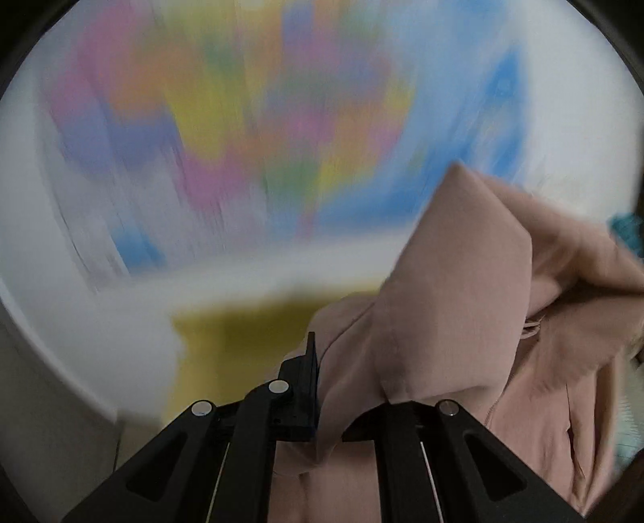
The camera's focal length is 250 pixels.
Work out which of pixel (x=220, y=419) and pixel (x=407, y=76) is closer to the camera.

pixel (x=220, y=419)

Need depth of pixel (x=127, y=151) from the camera. Roughly is fine.

25 centimetres

How far does the camera sit from pixel (x=392, y=197)? Roughly is fine.

37 centimetres

How far is pixel (x=202, y=303) beyond pixel (x=143, y=178) as seen from the camera? Roughly is fine.

16 centimetres

I'd like the distance from the camera to pixel (x=191, y=429). Roughly is fine.

6 centimetres

Could you work out the distance between pixel (x=392, y=197) and pixel (x=220, y=419)? Roughly is fine.

38 centimetres

Kindly provide the distance between pixel (x=202, y=303) and pixel (x=143, y=178). Roughly is fine.

27 centimetres

dist pixel (x=407, y=76) to pixel (x=191, y=429)? Roughly is fine.

41 centimetres

